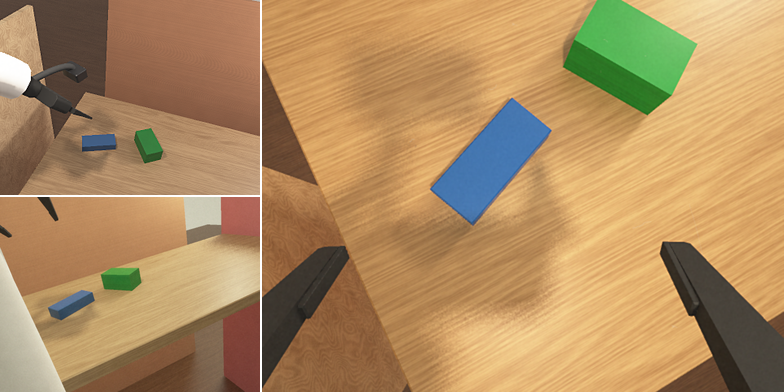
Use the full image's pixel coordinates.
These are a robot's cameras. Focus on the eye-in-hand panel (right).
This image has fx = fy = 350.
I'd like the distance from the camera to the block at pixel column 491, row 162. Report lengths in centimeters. It's 30.6 cm away.
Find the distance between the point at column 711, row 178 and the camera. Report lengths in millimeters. Close to 355 mm.
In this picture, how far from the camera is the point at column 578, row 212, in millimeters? Maybe 336 mm.
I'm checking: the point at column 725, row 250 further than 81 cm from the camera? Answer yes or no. No
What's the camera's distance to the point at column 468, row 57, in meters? It's 0.348 m away.
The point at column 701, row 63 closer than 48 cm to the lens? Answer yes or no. Yes
